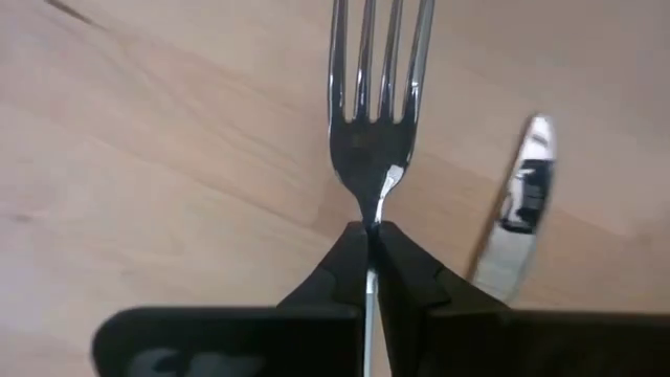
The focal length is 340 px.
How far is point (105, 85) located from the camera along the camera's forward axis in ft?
0.428

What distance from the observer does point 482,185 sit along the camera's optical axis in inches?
5.10

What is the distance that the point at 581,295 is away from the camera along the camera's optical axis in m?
0.132

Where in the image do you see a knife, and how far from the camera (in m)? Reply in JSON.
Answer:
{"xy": [519, 199], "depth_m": 0.129}

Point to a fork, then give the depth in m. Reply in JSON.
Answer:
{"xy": [369, 125], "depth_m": 0.100}

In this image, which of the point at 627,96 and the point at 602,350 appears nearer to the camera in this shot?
the point at 602,350

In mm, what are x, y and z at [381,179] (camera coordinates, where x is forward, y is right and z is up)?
(102, 15, 3)

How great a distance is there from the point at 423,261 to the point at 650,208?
0.359 ft

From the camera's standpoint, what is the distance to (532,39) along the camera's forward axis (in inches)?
4.82

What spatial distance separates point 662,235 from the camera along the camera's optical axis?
0.416ft

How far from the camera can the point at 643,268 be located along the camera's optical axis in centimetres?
12.9

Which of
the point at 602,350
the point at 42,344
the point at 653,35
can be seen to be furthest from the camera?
the point at 42,344

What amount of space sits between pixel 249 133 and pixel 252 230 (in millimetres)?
39

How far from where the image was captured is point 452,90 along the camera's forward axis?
12.6cm

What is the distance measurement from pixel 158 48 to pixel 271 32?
0.143 ft

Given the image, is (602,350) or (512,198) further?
(512,198)

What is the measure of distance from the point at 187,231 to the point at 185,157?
0.100 feet

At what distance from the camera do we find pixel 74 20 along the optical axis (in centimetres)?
12.7

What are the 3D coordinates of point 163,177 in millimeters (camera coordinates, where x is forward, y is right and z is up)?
(136, -68, 4)
